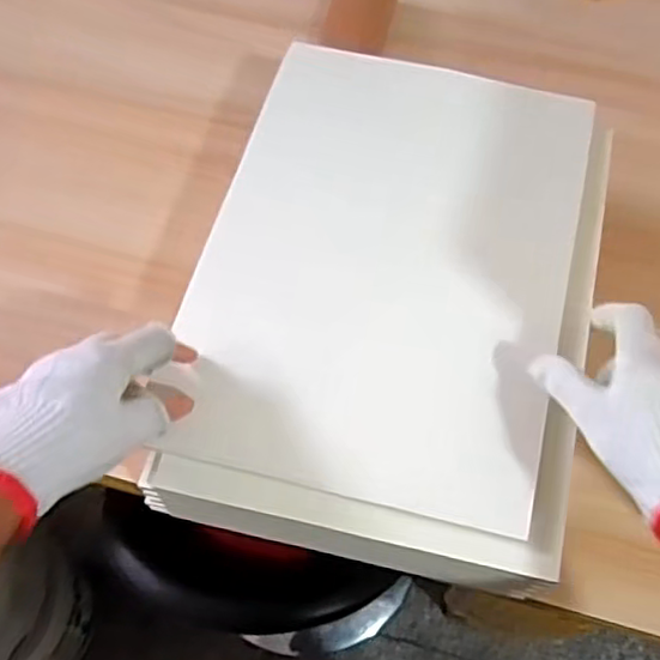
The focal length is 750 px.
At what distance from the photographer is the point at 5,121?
76.2cm

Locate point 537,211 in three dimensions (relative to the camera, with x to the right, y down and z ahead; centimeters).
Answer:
(15.9, -9.0, 56.8)

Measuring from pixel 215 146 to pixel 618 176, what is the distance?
38.3 cm

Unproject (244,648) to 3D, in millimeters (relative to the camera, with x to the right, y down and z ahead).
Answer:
(-144, 546, 1265)

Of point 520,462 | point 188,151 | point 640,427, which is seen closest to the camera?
point 640,427

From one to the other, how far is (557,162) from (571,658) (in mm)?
986

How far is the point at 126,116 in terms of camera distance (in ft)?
2.527

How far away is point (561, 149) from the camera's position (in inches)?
23.24

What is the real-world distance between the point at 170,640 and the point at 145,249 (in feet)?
2.775

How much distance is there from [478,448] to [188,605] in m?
0.410

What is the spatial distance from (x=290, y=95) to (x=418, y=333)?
0.230 meters

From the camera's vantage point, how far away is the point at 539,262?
21.63 inches

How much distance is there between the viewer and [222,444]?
1.658ft

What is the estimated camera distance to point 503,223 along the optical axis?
569mm

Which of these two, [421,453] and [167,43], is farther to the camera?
[167,43]

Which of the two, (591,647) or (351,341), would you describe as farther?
(591,647)

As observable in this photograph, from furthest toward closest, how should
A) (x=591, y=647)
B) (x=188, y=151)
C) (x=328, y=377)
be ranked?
(x=591, y=647) → (x=188, y=151) → (x=328, y=377)

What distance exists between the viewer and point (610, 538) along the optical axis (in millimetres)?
516

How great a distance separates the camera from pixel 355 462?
1.667 feet

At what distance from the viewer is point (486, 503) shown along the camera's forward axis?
0.477 meters

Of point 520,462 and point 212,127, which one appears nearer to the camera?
point 520,462

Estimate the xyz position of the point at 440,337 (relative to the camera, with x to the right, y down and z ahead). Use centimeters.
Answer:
(7.9, 0.6, 53.0)

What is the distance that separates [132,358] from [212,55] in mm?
442
